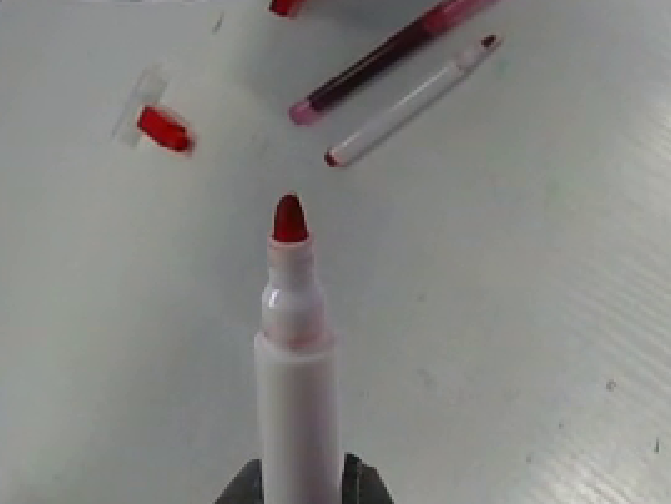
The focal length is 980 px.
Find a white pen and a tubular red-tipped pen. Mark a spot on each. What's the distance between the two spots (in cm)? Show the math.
White pen: pixel (467, 61), depth ≈ 37.9 cm
Tubular red-tipped pen: pixel (290, 228), depth ≈ 10.0 cm
Difference across the image ≈ 11.5 cm
Depth difference = 37.9 − 10.0 = 27.9 cm
Total distance = √(difference across the image² + depth difference²) = √(11.5² + 27.9²) = 30.2 cm
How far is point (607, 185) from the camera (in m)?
0.338
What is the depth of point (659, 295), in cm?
32.2
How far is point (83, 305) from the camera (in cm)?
53.8
